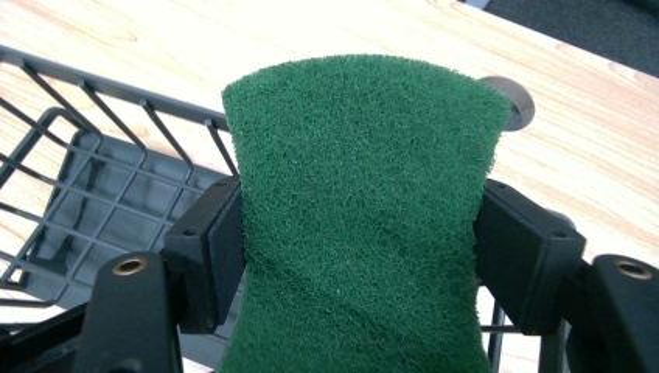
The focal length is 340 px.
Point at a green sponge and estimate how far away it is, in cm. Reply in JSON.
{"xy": [364, 131], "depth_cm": 8.1}
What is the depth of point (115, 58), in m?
0.259
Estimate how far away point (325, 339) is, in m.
0.082
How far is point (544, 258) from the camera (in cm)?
6.6
